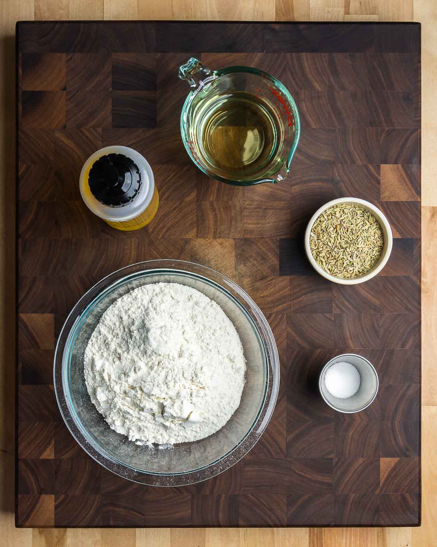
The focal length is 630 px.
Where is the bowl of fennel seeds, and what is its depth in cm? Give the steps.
Position in the image: (348, 240)
Edges: (307, 254), (389, 227)
Span in pixels = sqrt((389 - 307)**2 + (254 - 227)**2) = 86 px
Actual span ~ 8.4 cm
Distance from the camera = focal length * actual span / span in pixels = 630 * 8.4 / 86 = 61.5 cm
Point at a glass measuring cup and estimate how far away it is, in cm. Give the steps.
Position in the image: (239, 123)
Edges: (184, 64), (286, 176)
Span in pixels = sqrt((286 - 184)**2 + (176 - 64)**2) = 151 px
Actual span ~ 14.6 cm
Distance from the camera = focal length * actual span / span in pixels = 630 * 14.6 / 151 = 60.9 cm
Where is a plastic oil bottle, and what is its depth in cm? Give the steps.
Position in the image: (119, 187)
Edges: (97, 151), (144, 226)
Span in pixels = sqrt((144 - 97)**2 + (226 - 151)**2) = 89 px
Actual span ~ 7.9 cm
Distance from the camera = focal length * actual span / span in pixels = 630 * 7.9 / 89 = 55.9 cm
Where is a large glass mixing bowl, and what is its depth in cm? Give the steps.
Position in the image: (182, 453)
Edges: (55, 383), (278, 379)
Span in pixels = sqrt((278 - 55)**2 + (383 - 379)**2) = 223 px
Actual span ~ 21.4 cm
Distance from the camera = focal length * actual span / span in pixels = 630 * 21.4 / 223 = 60.5 cm
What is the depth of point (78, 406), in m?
0.61
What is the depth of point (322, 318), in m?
0.63
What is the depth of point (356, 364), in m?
0.63
